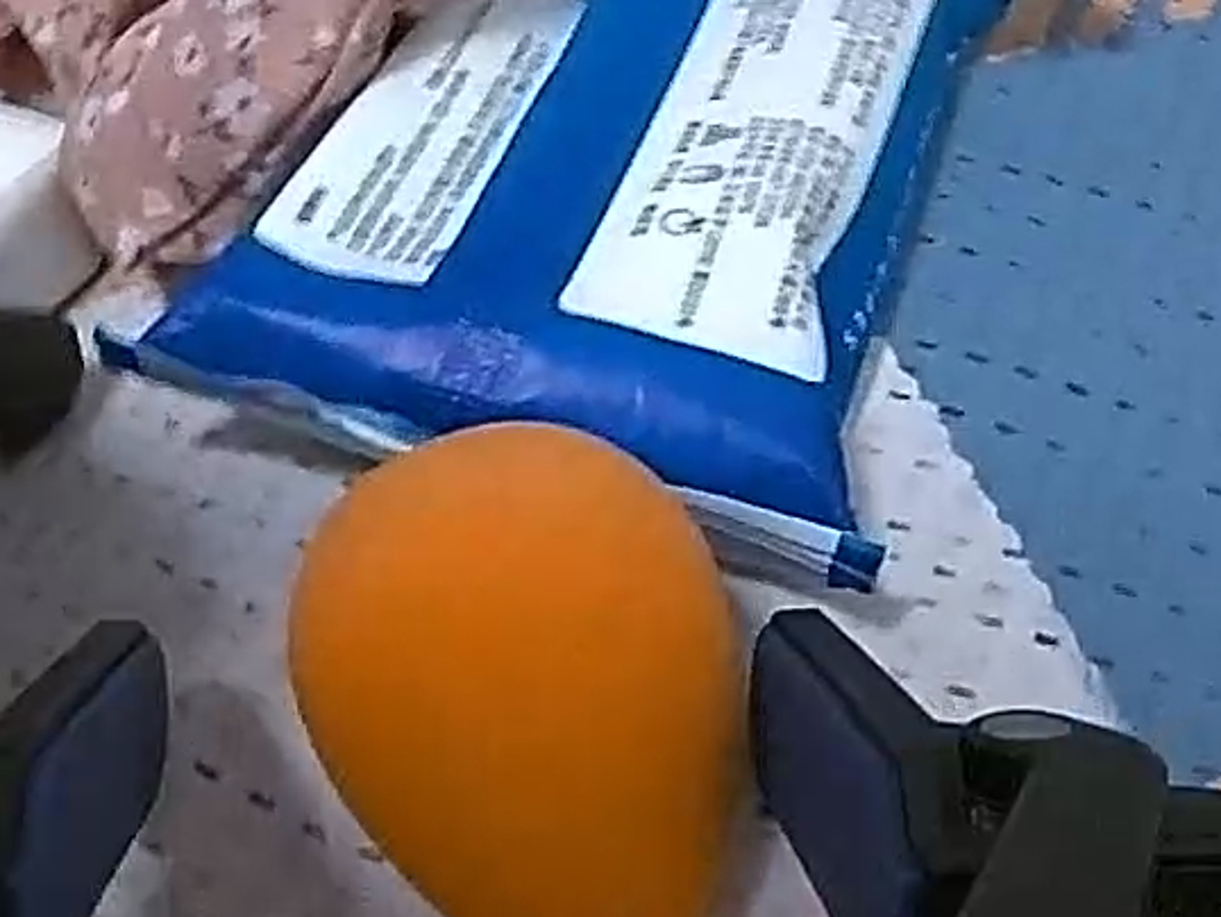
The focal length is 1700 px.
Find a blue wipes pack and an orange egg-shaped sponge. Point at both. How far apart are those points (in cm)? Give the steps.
Blue wipes pack: pixel (625, 194), depth ≈ 19.3 cm
Orange egg-shaped sponge: pixel (511, 613), depth ≈ 12.5 cm
Difference across the image ≈ 3.8 cm
Depth difference = 19.3 − 12.5 = 6.8 cm
Total distance = √(difference across the image² + depth difference²) = √(3.8² + 6.8²) = 7.8 cm
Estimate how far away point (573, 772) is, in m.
0.123
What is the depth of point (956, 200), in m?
0.225
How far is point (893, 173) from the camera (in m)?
0.204
